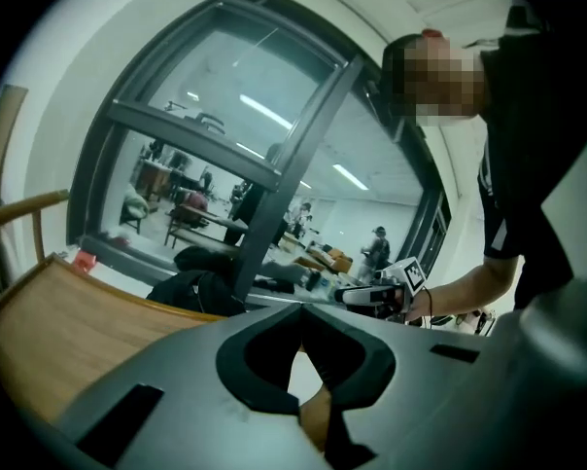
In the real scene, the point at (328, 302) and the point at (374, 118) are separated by 68.5 inches, point to point.
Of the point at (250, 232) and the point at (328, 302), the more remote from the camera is the point at (328, 302).
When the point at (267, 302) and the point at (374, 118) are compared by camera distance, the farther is the point at (374, 118).
